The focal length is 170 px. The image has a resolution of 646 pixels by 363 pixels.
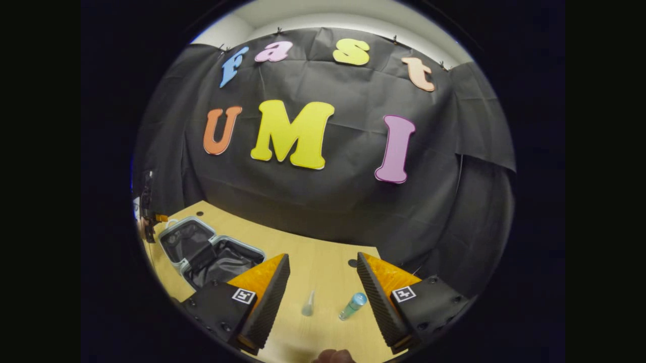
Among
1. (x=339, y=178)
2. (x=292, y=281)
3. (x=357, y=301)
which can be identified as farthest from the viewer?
(x=339, y=178)

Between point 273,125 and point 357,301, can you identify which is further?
point 273,125

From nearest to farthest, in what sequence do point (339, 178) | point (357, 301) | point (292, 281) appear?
1. point (357, 301)
2. point (292, 281)
3. point (339, 178)

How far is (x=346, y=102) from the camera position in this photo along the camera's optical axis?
62.7cm

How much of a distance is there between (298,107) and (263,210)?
2.009 feet

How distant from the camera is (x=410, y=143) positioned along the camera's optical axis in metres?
0.639

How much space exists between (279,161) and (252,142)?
184 millimetres

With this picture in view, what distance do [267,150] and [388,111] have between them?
60.3 cm

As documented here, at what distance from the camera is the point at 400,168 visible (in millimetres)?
669

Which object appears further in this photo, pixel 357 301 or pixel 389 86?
pixel 389 86

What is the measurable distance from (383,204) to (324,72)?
2.610 ft

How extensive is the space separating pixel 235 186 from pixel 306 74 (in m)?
0.755

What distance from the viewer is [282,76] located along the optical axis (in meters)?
0.604

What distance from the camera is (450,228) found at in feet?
2.429

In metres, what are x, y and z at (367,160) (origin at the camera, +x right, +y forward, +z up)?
(0.207, 0.680, 0.178)

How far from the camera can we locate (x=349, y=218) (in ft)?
2.583

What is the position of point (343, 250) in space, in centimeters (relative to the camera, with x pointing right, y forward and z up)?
(11.7, 75.6, -29.5)

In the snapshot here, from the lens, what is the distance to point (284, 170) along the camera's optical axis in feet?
2.473

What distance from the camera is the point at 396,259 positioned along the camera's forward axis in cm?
84.0

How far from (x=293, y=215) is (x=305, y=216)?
62 mm

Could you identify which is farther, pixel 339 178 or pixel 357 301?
pixel 339 178

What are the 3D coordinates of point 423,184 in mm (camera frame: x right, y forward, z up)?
(509, 697, 68)

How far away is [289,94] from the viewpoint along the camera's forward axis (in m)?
0.638
